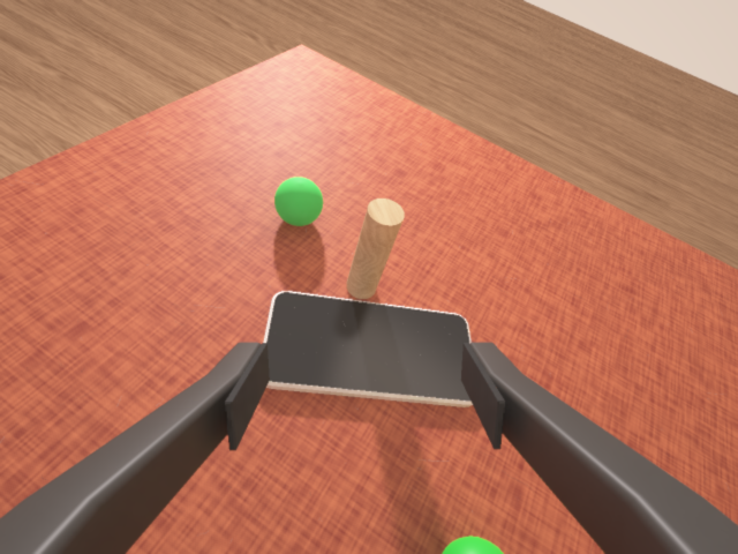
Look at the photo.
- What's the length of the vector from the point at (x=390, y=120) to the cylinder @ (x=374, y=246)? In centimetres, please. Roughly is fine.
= 27
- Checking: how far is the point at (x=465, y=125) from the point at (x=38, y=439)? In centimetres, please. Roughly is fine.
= 231
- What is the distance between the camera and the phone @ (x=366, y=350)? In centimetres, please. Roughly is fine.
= 28
